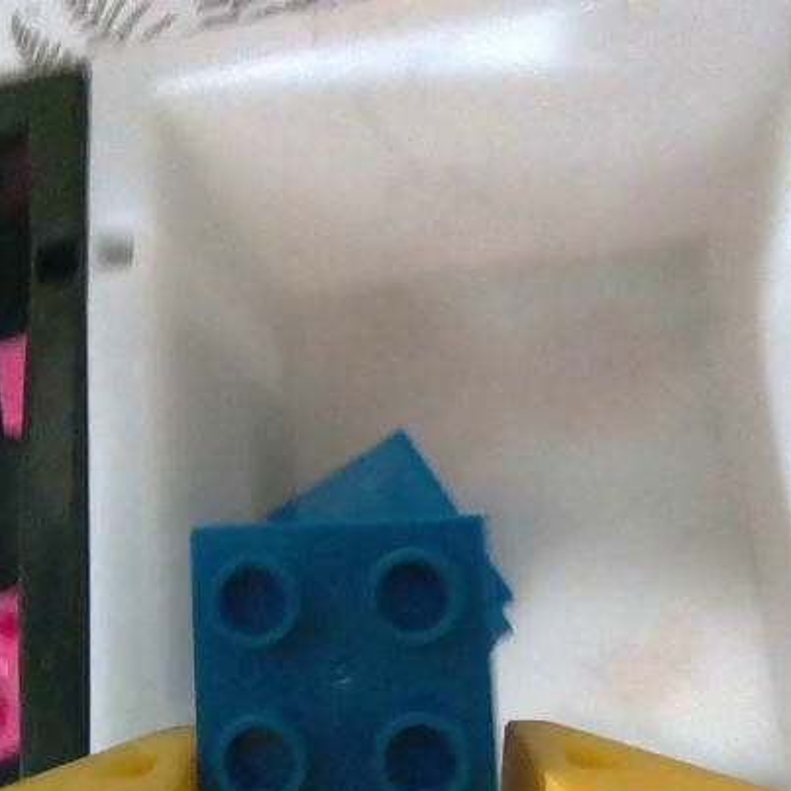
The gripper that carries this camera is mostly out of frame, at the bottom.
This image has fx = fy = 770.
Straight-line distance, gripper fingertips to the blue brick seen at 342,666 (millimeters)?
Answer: Around 23mm.
